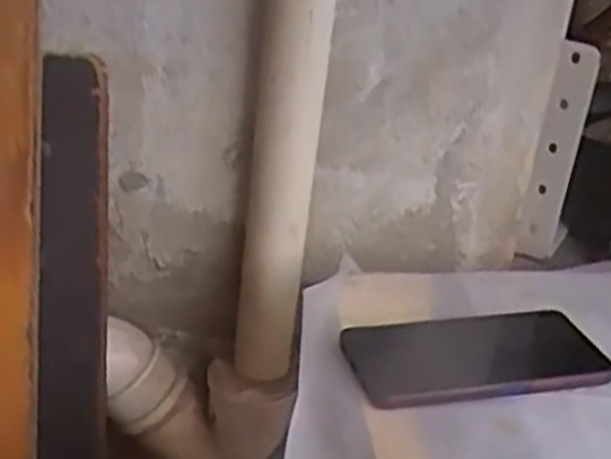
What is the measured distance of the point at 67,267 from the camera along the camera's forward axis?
676 mm

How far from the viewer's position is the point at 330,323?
597 mm

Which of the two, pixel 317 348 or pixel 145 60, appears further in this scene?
pixel 145 60

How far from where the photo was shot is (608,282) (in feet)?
2.308

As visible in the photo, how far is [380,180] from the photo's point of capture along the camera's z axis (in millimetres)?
737

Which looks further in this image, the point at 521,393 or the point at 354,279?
the point at 354,279

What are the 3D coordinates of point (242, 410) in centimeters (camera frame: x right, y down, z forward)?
(-5.4, 15.5, 76.4)

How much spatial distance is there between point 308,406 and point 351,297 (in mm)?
109

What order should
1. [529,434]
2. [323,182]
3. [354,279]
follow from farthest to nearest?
[323,182] > [354,279] > [529,434]

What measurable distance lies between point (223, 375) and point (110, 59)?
0.281 meters

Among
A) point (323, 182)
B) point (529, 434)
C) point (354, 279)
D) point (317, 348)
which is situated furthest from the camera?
point (323, 182)

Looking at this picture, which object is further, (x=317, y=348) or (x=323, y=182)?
(x=323, y=182)

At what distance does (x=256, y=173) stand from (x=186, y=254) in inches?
3.93

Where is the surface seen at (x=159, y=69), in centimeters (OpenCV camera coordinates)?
(-11.2, -12.3, 69.1)

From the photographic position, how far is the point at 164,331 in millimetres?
811

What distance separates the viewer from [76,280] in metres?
0.676

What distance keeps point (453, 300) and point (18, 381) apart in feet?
1.144

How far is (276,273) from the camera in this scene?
28.50 inches

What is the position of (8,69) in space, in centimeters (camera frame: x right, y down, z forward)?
(-21.0, -11.3, 63.1)

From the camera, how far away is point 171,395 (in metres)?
0.767

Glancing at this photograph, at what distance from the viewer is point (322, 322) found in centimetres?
59.9

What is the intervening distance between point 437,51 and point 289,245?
0.187 meters

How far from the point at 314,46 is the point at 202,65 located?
94 millimetres
